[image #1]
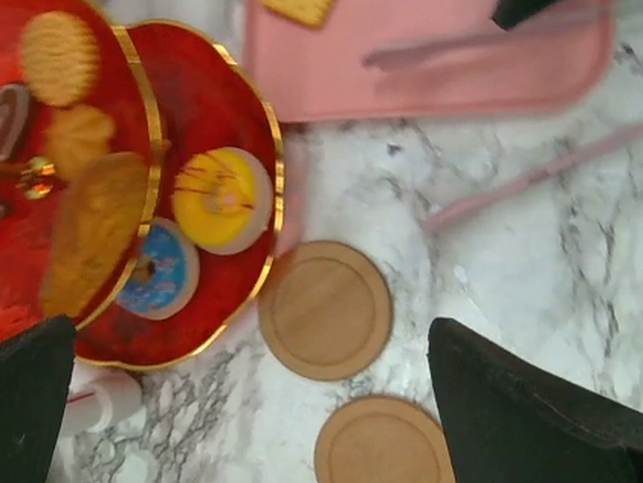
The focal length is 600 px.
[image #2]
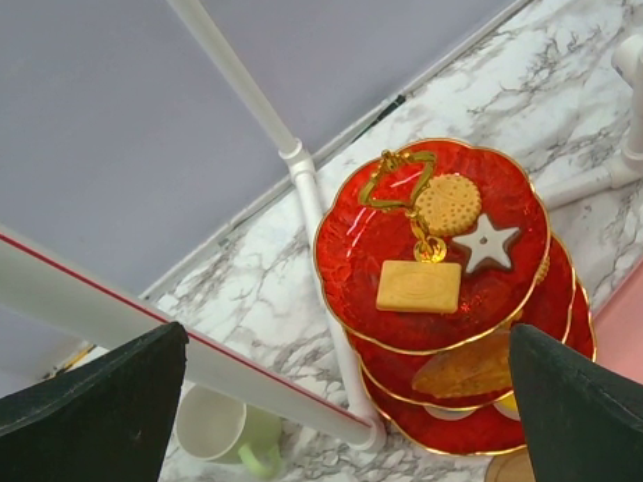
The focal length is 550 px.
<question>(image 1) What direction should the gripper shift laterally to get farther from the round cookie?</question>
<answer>Right.</answer>
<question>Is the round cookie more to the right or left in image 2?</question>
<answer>Right.</answer>
